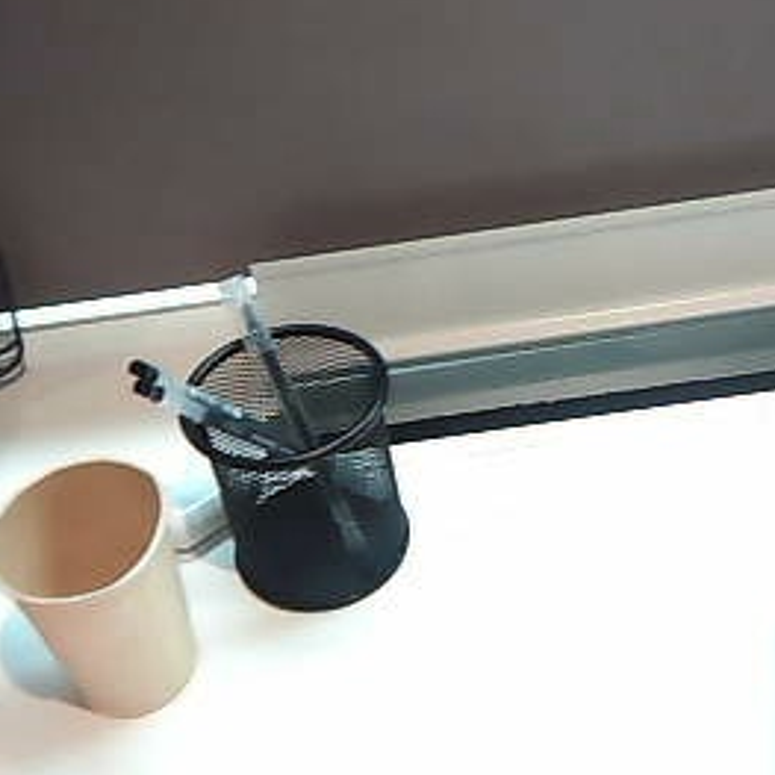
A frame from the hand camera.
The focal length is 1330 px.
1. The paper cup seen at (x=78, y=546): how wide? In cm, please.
I'd put it at 6.2 centimetres.
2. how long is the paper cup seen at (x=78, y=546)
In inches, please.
Estimated 4.2 inches.
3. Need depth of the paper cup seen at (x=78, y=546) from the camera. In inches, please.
22.5 inches.
